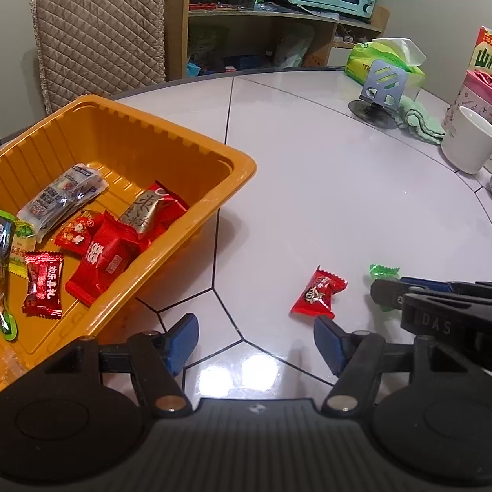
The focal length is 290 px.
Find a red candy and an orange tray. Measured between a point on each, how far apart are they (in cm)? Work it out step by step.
Red candy: at (315, 300), depth ≈ 19.9 cm
Orange tray: at (134, 147), depth ≈ 23.5 cm
Difference in the image plane ≈ 19.6 cm
Depth difference = 23.5 - 19.9 = 3.6 cm
Total distance = sqrt(difference in the image plane^2 + depth difference^2) = sqrt(19.6^2 + 3.6^2) = 19.9 cm
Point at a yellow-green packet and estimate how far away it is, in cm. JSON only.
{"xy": [23, 241], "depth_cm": 18.2}
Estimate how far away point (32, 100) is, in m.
0.81
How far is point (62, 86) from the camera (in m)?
0.68
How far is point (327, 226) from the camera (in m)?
0.26
